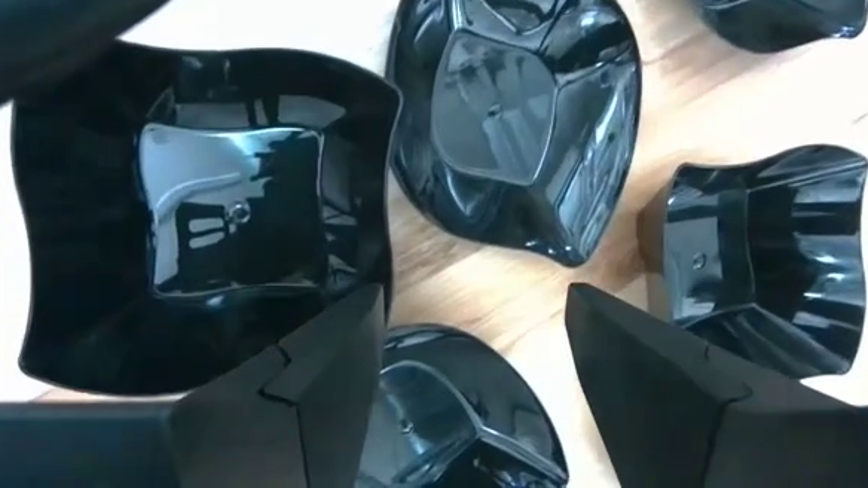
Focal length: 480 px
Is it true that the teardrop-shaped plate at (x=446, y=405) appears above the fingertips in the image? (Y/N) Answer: N.
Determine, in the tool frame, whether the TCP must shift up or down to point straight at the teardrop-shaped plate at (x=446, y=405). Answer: It's down.
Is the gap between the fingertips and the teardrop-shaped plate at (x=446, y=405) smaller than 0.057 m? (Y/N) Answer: N
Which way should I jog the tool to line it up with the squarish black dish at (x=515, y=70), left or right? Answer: Easy: right.
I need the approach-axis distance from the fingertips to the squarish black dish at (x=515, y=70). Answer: 7.3 cm along the approach axis.
